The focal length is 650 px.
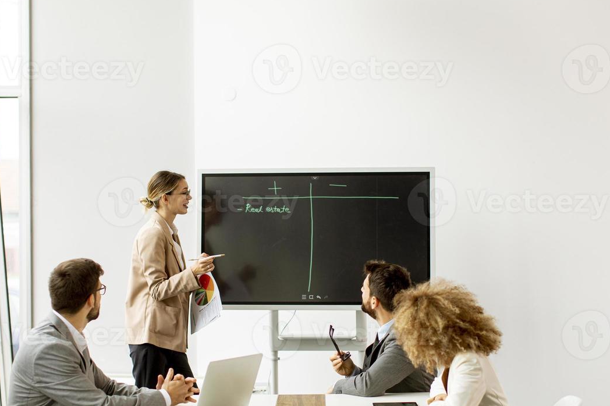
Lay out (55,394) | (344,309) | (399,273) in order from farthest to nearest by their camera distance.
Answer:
(344,309)
(399,273)
(55,394)

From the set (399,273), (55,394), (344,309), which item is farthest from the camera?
(344,309)

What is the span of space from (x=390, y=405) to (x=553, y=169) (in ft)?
7.31

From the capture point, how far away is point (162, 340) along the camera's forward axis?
3321mm

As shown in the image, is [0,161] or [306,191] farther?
[0,161]

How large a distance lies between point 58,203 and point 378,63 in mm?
2344

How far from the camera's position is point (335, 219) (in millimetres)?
3740

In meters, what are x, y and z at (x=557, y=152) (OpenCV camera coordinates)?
(1.60, -0.32, 4.09)

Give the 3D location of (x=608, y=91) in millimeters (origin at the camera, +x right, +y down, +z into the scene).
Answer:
(1915, -702, 4083)

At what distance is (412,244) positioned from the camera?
371cm

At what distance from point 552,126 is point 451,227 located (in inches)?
35.6

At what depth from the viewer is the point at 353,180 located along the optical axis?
3.75 m

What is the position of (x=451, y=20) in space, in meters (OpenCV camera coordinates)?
(0.94, -1.17, 4.17)

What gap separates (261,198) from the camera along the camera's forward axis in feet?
12.4

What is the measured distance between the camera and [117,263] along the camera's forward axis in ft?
14.5

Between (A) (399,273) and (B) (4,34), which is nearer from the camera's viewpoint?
(A) (399,273)

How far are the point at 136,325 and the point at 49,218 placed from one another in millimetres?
1516

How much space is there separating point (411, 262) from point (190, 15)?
2.25m

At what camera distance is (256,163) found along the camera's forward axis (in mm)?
4187

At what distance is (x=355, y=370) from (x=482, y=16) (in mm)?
2456

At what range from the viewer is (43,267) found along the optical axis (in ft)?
14.6

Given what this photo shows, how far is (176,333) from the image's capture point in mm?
3369
